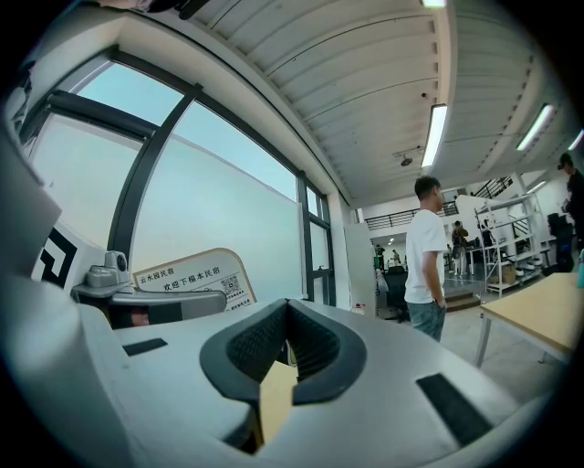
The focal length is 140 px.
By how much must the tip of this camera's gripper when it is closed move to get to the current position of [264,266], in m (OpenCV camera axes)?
(-0.215, 0.240, 1.078)

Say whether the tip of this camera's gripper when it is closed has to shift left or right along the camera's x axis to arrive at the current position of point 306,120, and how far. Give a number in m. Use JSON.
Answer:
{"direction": "right", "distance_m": 0.218}

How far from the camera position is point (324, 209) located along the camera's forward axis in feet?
8.682

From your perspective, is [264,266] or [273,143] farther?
[273,143]

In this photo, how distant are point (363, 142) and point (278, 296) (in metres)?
2.357

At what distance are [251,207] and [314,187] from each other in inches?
63.02

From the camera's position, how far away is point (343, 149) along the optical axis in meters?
1.879

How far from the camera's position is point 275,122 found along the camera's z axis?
1.226 m

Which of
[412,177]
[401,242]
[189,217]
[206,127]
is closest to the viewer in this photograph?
[189,217]

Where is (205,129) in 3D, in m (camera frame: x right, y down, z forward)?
(-0.715, -0.891, 0.904)

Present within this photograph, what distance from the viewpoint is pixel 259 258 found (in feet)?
3.810

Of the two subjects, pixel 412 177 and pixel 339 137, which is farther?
pixel 412 177

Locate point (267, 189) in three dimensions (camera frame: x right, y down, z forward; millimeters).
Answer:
(-228, -463, 1413)

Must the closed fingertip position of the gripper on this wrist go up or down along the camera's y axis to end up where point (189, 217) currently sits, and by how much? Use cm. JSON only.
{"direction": "up", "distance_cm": 15.4}

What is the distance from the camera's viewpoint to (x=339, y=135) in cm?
163.2

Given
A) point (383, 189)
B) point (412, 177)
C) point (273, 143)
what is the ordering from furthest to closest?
point (383, 189) → point (412, 177) → point (273, 143)

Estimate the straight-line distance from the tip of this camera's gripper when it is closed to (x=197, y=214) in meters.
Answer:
0.919

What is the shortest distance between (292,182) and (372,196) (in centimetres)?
246.3

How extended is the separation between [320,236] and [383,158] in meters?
1.790

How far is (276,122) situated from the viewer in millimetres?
1217

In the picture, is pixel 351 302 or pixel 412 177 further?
pixel 412 177

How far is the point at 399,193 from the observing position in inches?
107.99

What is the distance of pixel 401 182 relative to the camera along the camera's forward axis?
257.3cm

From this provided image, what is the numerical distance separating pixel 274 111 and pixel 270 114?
0.049m

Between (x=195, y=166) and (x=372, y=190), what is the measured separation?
139.86 inches

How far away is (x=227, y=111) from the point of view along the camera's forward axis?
3.385 ft

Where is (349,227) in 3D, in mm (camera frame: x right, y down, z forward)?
(1069, -110, 2344)
